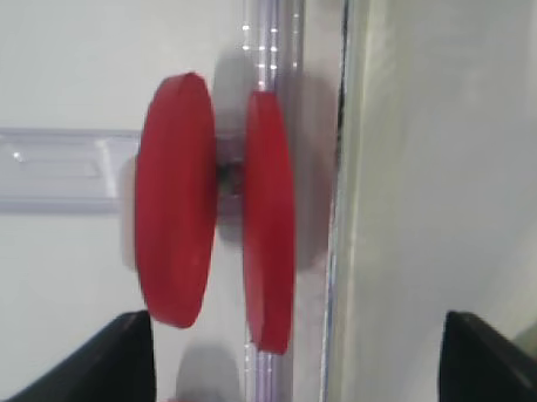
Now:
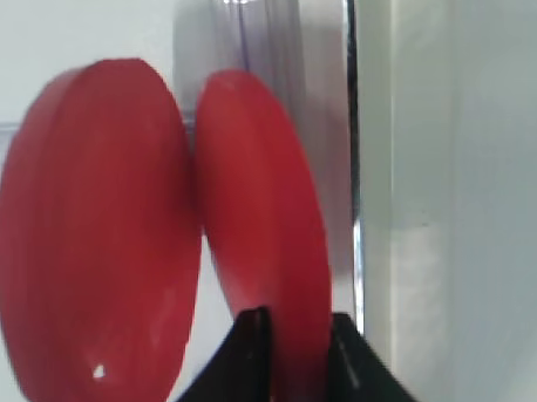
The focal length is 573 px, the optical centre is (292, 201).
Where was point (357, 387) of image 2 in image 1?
on the gripper
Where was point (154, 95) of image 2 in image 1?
[206, 108]
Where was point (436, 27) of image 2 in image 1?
[390, 85]
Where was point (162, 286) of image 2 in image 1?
[202, 236]
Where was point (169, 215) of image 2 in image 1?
[207, 191]
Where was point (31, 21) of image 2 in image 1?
[112, 59]
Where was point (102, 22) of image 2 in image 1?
[164, 64]
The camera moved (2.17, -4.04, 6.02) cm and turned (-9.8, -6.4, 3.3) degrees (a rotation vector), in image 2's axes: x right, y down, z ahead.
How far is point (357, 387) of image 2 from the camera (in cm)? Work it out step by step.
Match in image 1: it moves with the camera, so can't triangulate
Estimated depth ≈ 8.6 cm
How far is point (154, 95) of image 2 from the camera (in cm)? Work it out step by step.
Match in image 1: (206, 108)
Lens distortion: small
With the camera's turn undone = (206, 108) rotated by (9.8, 6.4, -3.3) degrees = (260, 9)
Parallax in x = 260 - 154 = 106 px
Pixels from centre = 260 - 292 = -32 px
Depth = (focal length · move right - pixels from centre · move ahead) / parallax = (573 · 2.17 - (-32) · 6.02) / 106 = (1243.41 - (-192.64)) / 106 = 1436.05 / 106 = 13.5 cm
